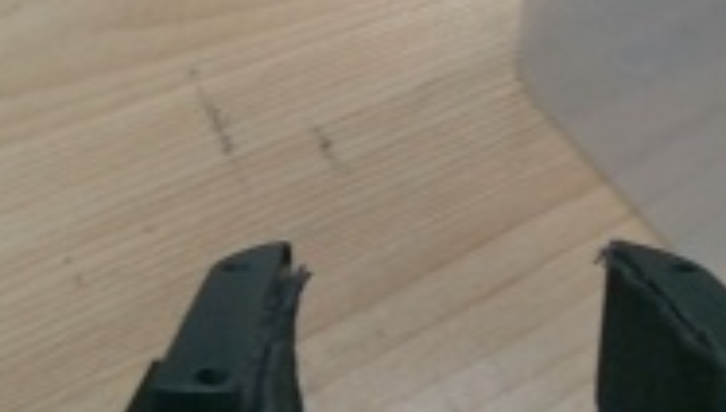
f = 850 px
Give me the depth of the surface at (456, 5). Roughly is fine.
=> 22 centimeters
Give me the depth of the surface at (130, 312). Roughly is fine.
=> 18 centimeters
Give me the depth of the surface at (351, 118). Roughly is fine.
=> 21 centimeters
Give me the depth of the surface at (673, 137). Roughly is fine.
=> 17 centimeters
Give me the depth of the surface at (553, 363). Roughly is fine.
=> 17 centimeters
